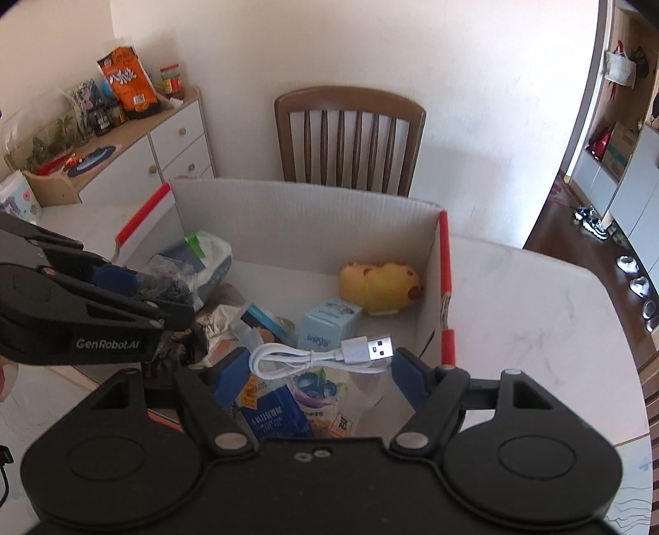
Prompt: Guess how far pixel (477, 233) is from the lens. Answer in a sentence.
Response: In this image, the depth of pixel (477, 233) is roughly 1106 mm.

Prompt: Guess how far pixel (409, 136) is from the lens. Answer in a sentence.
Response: In this image, the depth of pixel (409, 136) is roughly 804 mm.

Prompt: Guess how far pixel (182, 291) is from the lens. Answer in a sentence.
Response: In this image, the depth of pixel (182, 291) is roughly 187 mm.

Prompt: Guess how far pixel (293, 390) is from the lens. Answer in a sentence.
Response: In this image, the depth of pixel (293, 390) is roughly 205 mm.

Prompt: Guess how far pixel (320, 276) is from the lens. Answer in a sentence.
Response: In this image, the depth of pixel (320, 276) is roughly 328 mm.

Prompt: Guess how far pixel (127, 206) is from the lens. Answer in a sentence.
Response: In this image, the depth of pixel (127, 206) is roughly 440 mm.

